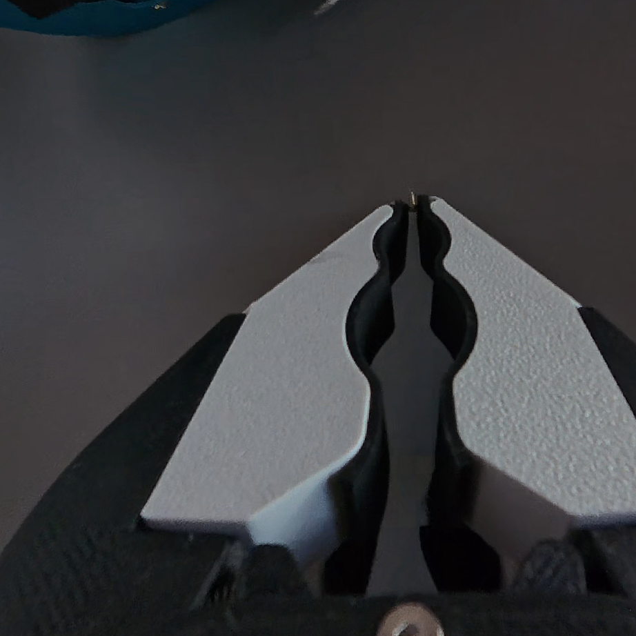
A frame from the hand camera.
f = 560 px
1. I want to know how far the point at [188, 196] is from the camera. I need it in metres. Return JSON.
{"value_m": 0.176}
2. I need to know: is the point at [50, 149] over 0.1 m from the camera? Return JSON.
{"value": true}
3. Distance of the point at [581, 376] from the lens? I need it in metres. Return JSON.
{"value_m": 0.078}
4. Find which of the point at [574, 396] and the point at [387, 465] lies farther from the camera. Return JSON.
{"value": "point at [387, 465]"}
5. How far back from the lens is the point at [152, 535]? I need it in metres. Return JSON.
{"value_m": 0.071}
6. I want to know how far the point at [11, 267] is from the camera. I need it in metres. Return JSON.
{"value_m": 0.192}
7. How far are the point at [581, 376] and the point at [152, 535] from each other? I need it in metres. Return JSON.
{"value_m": 0.059}
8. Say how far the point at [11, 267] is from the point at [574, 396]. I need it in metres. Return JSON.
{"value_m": 0.175}
